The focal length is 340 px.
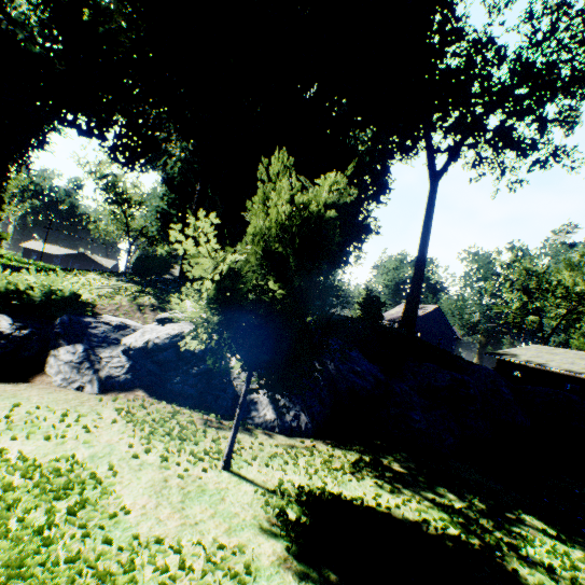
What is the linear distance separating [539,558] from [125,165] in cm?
2788

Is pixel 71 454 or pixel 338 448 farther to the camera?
pixel 338 448

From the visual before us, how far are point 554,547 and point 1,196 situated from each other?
7480 centimetres

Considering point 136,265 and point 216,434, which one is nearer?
point 216,434

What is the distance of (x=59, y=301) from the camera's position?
858 centimetres

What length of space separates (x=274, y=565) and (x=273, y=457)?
268 centimetres

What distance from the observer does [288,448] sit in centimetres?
692

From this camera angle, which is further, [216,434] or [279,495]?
[216,434]

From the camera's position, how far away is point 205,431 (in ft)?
21.9

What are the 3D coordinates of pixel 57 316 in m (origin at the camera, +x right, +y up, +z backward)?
(-5.82, -0.61, -8.51)

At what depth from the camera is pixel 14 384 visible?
271 inches

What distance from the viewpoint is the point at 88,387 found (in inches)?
292

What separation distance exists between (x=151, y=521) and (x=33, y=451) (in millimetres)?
2178

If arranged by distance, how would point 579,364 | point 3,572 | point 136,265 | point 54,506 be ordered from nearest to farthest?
point 3,572, point 54,506, point 136,265, point 579,364

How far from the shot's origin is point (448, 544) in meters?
4.78

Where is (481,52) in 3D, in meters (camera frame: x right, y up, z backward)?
(9.32, 11.82, -17.80)

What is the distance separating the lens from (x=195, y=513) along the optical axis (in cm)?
414

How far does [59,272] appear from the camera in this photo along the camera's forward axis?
934 centimetres

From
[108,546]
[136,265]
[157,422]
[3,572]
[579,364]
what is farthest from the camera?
[579,364]

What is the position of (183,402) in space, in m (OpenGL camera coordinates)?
(-2.55, -2.59, -7.95)

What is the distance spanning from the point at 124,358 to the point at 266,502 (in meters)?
5.47

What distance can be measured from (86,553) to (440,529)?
4846 mm

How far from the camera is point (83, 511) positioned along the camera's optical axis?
3719 mm
